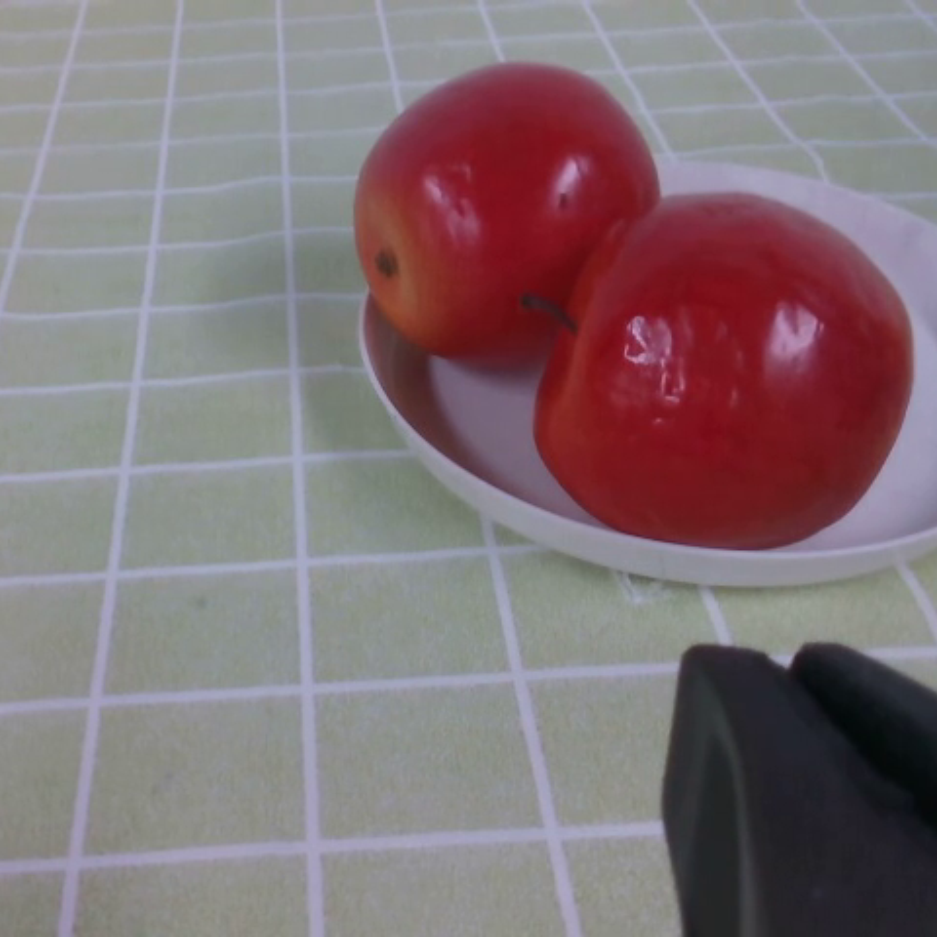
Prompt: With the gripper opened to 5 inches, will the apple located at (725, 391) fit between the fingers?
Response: Yes.

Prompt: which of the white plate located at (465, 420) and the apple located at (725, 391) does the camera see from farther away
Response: The white plate.

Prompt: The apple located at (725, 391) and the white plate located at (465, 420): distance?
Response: 3.8 inches.

